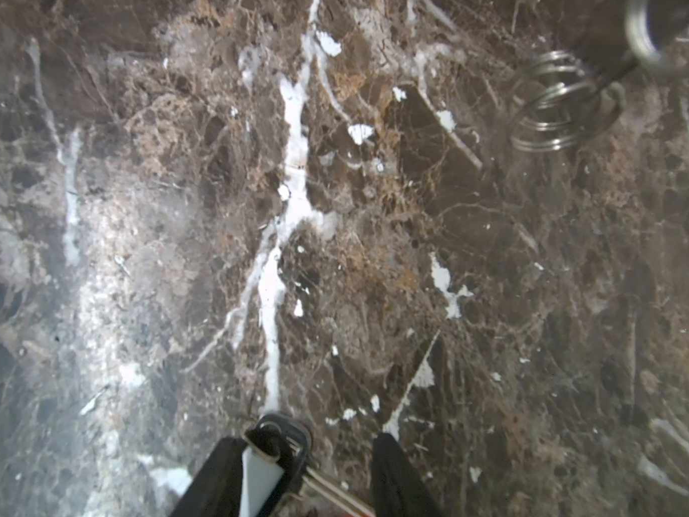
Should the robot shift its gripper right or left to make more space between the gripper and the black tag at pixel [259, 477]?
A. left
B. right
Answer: B.
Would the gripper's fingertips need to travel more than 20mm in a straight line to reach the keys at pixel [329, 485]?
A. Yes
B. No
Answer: A.
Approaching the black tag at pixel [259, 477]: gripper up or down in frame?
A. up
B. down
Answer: B.
